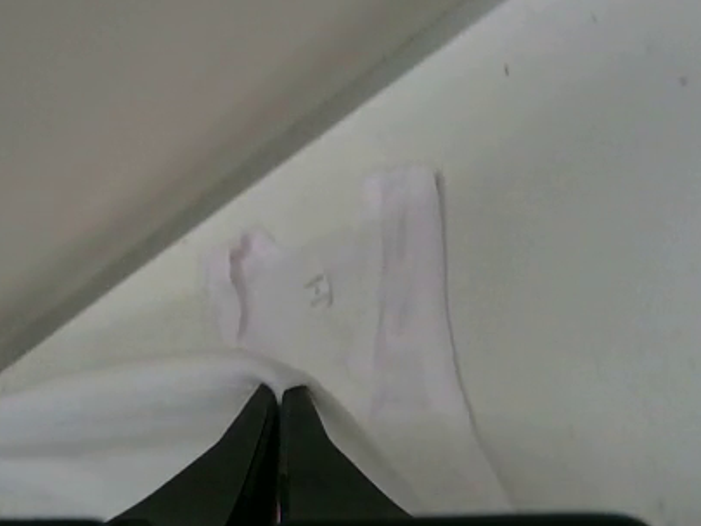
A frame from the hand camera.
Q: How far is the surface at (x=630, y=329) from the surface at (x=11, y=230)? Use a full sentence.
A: In the real scene, the surface at (x=630, y=329) and the surface at (x=11, y=230) are separated by 415 millimetres, point to point.
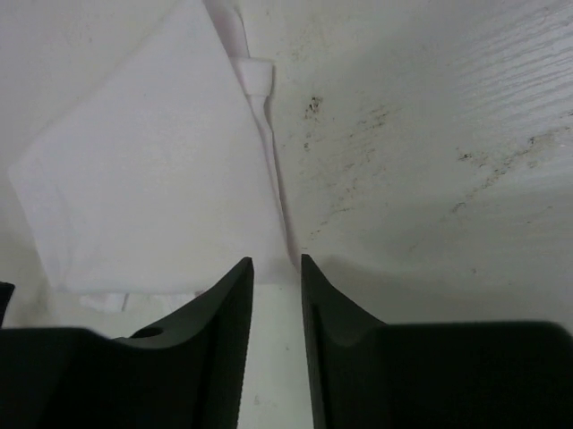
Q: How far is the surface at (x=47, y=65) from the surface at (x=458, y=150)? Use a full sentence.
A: In the real scene, the surface at (x=47, y=65) and the surface at (x=458, y=150) are separated by 370 millimetres, point to point.
